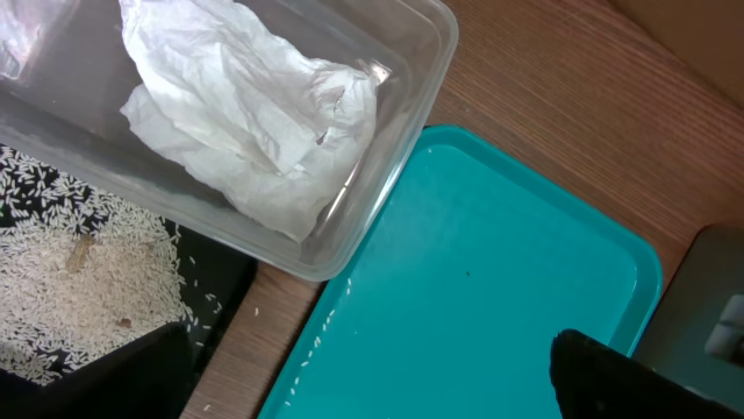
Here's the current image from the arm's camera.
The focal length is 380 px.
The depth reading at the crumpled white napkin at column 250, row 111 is 25 centimeters.
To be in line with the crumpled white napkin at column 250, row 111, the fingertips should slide 8 centimeters left.
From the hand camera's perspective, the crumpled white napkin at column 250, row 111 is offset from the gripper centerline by 2 centimeters up.
